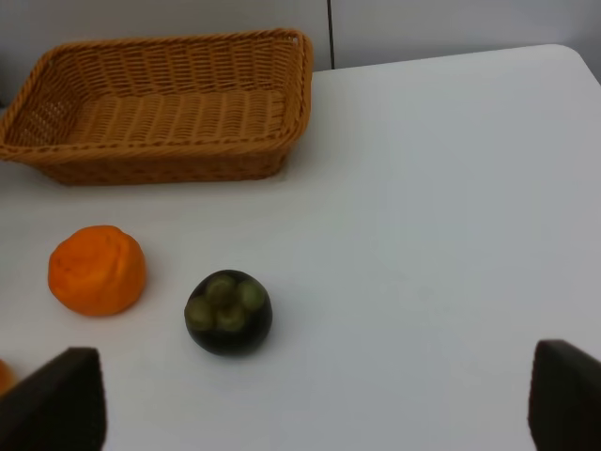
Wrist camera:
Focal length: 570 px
The forward offset of the mangosteen at column 229, row 313 from the gripper's fingertips along the gripper's pointing direction is 9 inches.
The off-center distance of the mangosteen at column 229, row 313 from the gripper centerline is 2 inches left.
